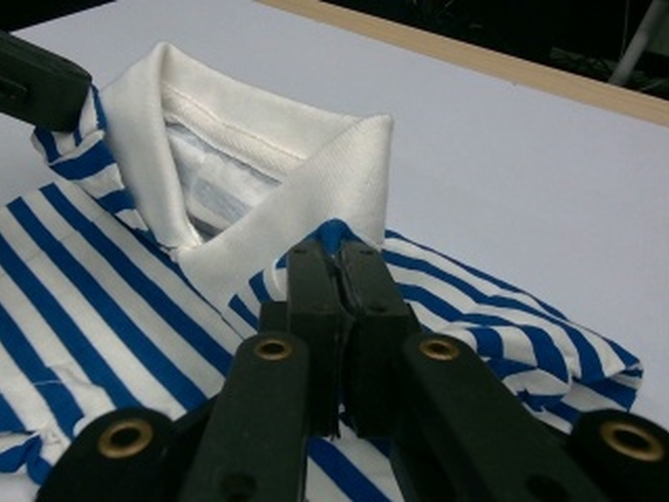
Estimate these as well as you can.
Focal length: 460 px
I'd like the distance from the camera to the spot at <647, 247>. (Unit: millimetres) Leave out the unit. 240
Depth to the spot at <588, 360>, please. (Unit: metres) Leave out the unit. 0.173
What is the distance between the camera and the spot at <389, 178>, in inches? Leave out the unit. 10.5
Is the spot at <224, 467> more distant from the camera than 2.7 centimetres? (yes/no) Yes
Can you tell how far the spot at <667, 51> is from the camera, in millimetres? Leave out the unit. 1377
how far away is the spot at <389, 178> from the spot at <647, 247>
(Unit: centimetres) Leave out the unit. 13.2
